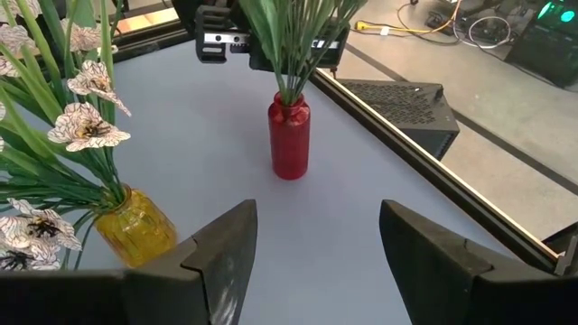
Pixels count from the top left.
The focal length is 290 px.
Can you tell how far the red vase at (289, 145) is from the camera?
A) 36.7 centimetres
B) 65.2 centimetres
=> A
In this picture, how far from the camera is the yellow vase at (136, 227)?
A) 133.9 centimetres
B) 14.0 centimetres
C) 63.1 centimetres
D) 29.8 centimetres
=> D
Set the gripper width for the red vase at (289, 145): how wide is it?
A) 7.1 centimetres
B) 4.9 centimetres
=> B
